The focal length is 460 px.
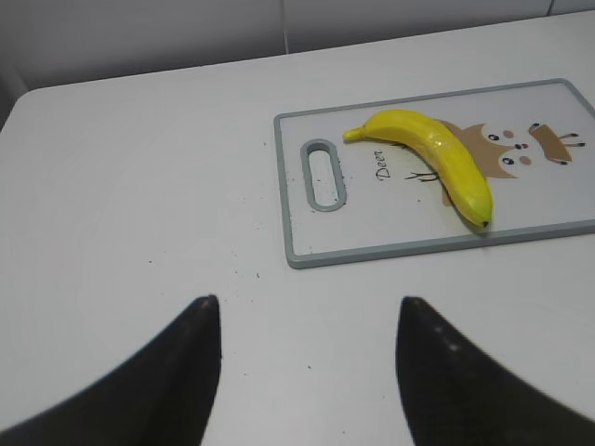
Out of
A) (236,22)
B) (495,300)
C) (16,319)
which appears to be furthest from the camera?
(236,22)

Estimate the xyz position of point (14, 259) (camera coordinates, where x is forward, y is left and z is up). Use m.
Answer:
(0.447, 0.275, -0.051)

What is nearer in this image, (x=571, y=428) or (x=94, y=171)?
(x=571, y=428)

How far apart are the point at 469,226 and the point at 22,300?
1.344ft

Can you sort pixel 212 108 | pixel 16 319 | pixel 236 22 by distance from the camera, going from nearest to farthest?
pixel 16 319 → pixel 212 108 → pixel 236 22

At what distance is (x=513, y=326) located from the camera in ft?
1.18

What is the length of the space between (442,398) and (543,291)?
34.1 cm

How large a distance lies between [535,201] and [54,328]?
0.45m

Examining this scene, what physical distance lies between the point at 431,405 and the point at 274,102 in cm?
52.4

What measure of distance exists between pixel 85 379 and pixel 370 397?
220 millimetres

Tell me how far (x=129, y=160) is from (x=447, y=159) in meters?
0.35

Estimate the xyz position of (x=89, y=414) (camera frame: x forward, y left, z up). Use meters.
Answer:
(0.068, 0.031, -0.031)

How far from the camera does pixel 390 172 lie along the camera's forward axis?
47.6 cm

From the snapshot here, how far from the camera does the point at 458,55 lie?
0.62 metres

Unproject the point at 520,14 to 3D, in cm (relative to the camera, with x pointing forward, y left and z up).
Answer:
(68.5, -33.0, 28.6)

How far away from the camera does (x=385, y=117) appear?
494mm

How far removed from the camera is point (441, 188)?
0.46m

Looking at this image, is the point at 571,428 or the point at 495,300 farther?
the point at 495,300

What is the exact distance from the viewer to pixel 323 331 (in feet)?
1.21

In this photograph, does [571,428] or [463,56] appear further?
[463,56]

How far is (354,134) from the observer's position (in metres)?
0.51

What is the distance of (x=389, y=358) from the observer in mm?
350

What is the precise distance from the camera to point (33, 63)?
0.67m
